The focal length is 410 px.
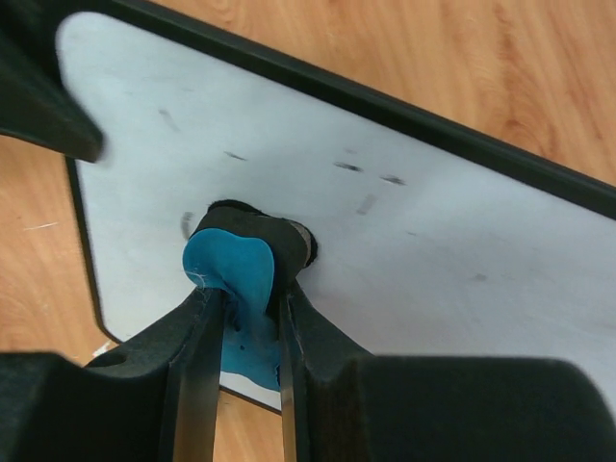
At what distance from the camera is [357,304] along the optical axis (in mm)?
154

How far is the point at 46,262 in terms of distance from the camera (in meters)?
0.263

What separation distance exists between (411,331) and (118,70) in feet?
0.426

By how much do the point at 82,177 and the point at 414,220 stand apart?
11.5 centimetres

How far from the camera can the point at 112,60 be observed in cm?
10.5

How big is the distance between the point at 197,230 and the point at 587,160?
306 mm

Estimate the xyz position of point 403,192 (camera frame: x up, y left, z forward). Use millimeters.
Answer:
(10, -26, 115)

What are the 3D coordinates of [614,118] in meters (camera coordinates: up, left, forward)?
(0.081, -0.221, 0.319)

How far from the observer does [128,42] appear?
100 millimetres

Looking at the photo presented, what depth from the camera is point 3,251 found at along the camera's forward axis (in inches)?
10.20

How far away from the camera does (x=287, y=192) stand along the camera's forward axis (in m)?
0.125

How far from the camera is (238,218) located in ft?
0.412

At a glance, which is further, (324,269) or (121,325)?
(121,325)

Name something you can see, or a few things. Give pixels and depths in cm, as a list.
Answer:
- blue eraser (236, 274): 11.7 cm

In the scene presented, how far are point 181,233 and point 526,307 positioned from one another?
0.118m

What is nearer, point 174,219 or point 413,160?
point 413,160

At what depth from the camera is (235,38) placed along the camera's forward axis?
9.6 centimetres

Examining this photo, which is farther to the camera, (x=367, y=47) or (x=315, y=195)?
(x=367, y=47)
